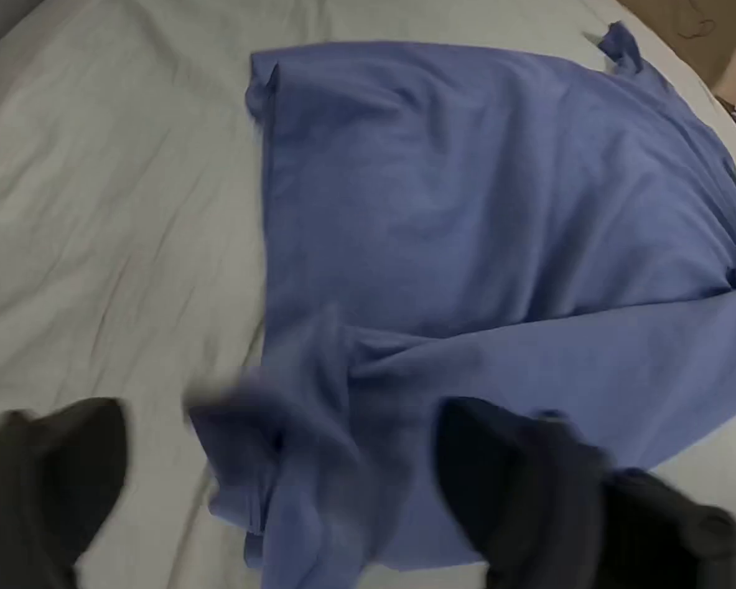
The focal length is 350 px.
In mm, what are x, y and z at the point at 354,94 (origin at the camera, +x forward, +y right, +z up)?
(202, -3, 126)

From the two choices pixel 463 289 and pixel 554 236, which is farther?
pixel 554 236

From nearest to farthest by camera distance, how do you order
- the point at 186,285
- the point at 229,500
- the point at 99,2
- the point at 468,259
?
the point at 229,500, the point at 186,285, the point at 468,259, the point at 99,2

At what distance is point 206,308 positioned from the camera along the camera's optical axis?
0.522 ft

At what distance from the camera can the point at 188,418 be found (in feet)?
0.456

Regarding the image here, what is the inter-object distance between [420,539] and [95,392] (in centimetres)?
16.2

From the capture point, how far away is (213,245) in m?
0.172

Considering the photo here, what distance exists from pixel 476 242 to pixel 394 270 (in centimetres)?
5.1

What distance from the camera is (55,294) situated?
14.4cm

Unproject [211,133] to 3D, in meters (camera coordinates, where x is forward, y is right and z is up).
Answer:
(0.200, -0.100, 0.107)

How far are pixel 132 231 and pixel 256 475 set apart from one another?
14.7 cm

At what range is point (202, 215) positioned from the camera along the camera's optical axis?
0.582 ft

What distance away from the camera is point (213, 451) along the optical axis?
134 mm

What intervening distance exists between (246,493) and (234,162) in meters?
0.181

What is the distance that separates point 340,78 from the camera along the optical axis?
203 millimetres

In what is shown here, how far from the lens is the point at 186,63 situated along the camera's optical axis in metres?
0.228

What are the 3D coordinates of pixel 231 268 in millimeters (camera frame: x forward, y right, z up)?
(169, -68, 13)

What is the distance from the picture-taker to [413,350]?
15.3cm

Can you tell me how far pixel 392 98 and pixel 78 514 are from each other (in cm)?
26.1

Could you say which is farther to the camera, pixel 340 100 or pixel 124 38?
pixel 124 38

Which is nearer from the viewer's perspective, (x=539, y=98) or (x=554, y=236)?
(x=554, y=236)

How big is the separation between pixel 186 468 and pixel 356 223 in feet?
0.470

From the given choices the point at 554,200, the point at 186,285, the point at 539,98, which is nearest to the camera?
the point at 186,285
